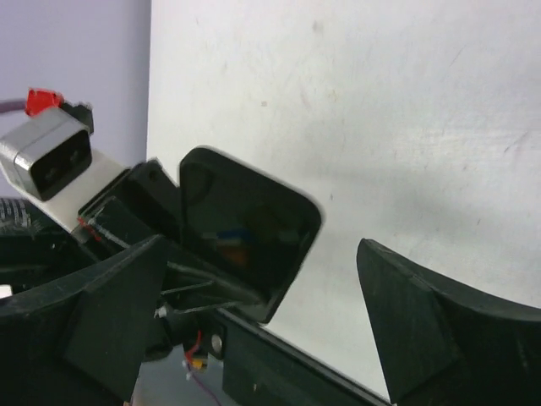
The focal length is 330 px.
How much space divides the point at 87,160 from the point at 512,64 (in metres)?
0.349

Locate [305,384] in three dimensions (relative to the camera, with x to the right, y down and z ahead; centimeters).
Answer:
(5.1, 25.3, 45.8)

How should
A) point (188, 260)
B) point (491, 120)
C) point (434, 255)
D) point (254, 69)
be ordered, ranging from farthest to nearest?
1. point (254, 69)
2. point (434, 255)
3. point (491, 120)
4. point (188, 260)

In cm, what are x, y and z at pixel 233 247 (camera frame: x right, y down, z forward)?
(-2.0, 2.6, 19.4)

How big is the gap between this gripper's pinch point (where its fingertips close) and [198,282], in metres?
0.088

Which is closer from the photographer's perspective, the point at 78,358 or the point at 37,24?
the point at 78,358

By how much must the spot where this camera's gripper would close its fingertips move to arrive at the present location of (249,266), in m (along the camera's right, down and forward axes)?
(-0.008, 0.020, 0.051)

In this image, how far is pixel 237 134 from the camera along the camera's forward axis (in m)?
0.553

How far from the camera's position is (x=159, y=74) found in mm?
741

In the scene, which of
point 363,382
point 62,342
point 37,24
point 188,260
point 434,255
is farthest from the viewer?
point 37,24

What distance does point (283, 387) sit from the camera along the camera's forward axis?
0.487m

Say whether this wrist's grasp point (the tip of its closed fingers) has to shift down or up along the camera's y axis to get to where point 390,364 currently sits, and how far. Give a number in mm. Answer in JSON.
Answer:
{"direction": "down", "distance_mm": 36}

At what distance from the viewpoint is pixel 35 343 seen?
64 millimetres

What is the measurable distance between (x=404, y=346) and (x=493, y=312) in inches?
1.49

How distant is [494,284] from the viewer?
30.0 centimetres

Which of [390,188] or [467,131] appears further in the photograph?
[390,188]

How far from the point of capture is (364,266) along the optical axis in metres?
0.138

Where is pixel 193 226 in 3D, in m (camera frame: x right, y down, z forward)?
(-0.044, 0.014, 0.196)

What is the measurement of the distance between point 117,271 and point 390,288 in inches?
3.42

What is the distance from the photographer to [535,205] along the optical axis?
0.278m

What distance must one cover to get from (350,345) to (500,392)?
0.379 m

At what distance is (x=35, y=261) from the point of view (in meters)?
0.247

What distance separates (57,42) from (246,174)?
0.741 meters

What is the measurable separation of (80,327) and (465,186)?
0.334 metres

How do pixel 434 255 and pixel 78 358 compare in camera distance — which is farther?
pixel 434 255

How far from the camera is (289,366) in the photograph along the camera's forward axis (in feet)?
1.568

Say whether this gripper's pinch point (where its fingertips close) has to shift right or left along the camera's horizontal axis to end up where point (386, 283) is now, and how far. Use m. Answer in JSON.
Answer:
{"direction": "right", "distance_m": 0.043}
